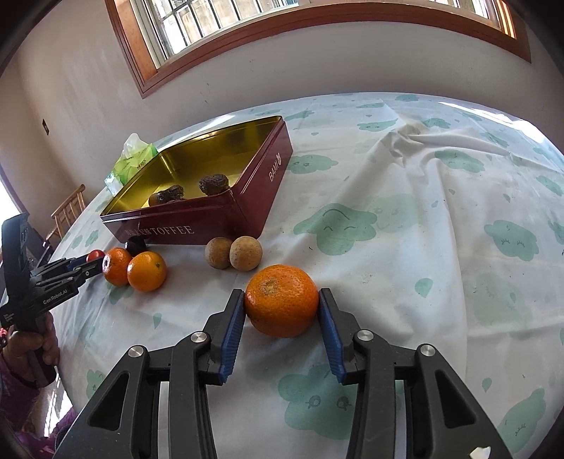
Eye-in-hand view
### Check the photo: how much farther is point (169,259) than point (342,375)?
About 5.0 inches.

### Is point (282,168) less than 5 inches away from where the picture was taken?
Nope.

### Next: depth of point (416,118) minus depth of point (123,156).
About -4.6 inches.

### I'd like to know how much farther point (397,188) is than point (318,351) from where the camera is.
About 2.6 inches.

